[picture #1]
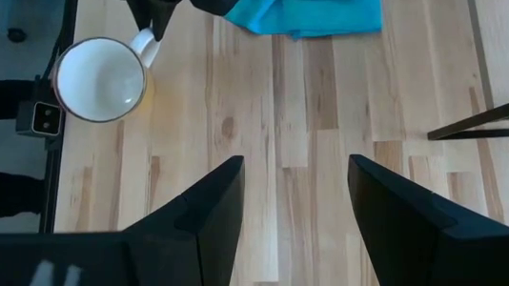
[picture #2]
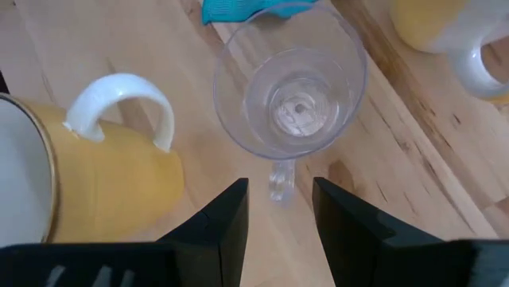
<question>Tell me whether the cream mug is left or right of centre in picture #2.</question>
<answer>left</answer>
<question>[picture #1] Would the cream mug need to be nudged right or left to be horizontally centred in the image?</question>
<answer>right</answer>
